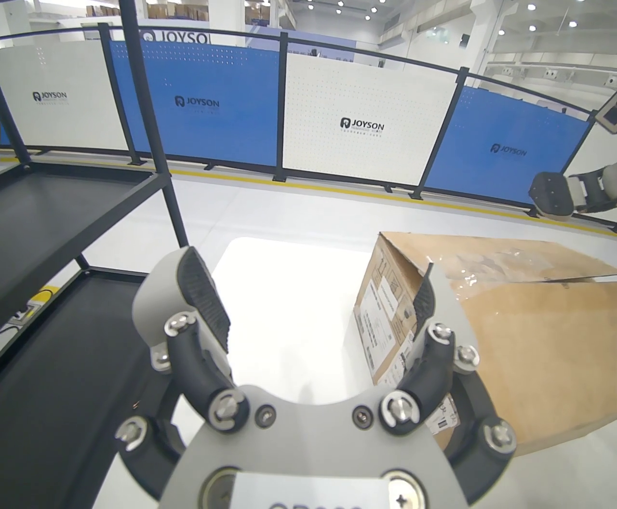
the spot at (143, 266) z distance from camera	1.26 m
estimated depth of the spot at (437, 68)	1.81 m
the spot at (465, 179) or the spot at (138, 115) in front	The spot at (138, 115)
